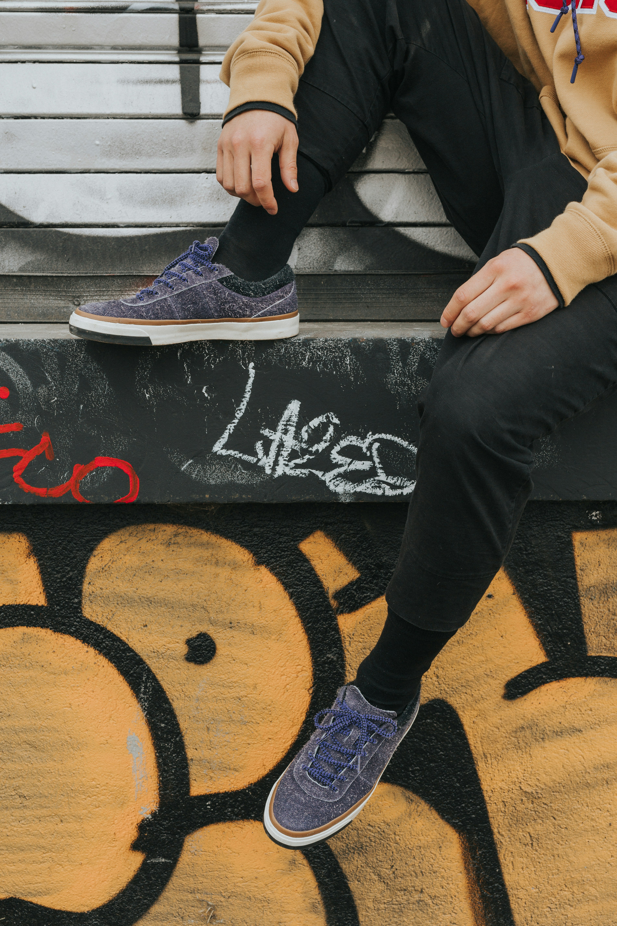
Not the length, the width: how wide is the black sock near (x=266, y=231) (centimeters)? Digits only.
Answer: 9
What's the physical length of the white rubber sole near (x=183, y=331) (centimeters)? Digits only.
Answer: 29
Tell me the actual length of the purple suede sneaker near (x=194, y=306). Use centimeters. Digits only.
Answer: 30
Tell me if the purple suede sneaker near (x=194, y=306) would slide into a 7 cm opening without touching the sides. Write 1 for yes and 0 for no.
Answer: 0
